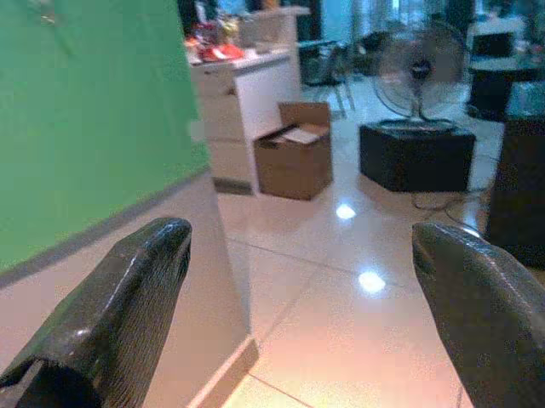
Given point (505,139) and point (513,384), return the one closer to the camera. -> point (513,384)
Given point (181,246) and point (495,298), return the one closer to the camera. -> point (495,298)
Estimate the camera's range to point (465,308). Use centimeters. Digits only. -> 7.6
So how far away from us is point (533,348) in this picture? Use centimeters. Digits only. -> 5.9
